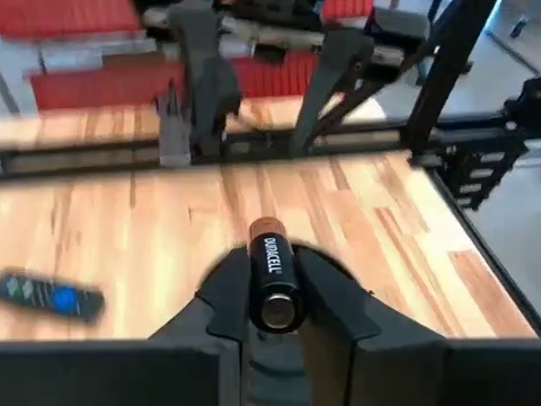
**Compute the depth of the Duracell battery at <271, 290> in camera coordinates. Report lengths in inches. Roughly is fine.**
Maybe 3in.

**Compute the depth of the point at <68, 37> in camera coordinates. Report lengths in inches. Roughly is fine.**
Maybe 38in.

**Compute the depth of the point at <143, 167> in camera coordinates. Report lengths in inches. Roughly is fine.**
Maybe 24in.

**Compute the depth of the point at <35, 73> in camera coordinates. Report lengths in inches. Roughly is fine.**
Maybe 45in.

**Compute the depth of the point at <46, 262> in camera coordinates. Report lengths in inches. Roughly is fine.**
Maybe 19in.

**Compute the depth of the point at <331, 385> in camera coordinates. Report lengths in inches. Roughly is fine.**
Maybe 3in.

